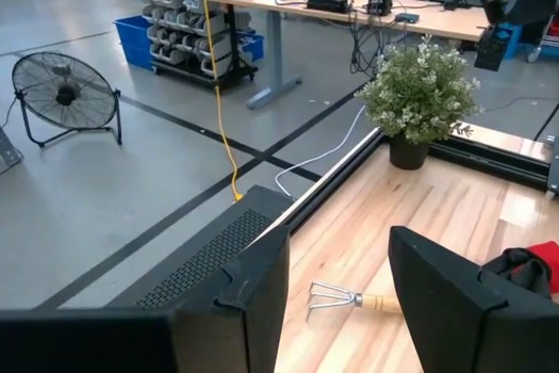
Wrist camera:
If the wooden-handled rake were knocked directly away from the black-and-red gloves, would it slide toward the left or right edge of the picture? left
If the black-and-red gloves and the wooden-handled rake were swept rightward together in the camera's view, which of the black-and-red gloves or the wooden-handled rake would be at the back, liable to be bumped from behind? the wooden-handled rake
